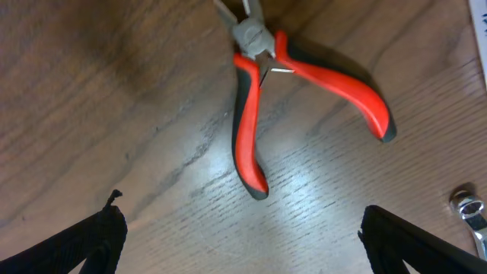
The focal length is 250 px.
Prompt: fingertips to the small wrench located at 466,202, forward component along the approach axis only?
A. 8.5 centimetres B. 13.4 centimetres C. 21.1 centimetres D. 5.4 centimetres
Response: D.

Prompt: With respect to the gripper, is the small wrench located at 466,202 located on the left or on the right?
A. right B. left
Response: A.

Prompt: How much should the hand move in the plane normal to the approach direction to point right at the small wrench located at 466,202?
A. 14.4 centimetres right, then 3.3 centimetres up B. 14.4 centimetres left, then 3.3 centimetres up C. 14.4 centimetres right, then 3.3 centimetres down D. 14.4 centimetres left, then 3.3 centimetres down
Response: C.

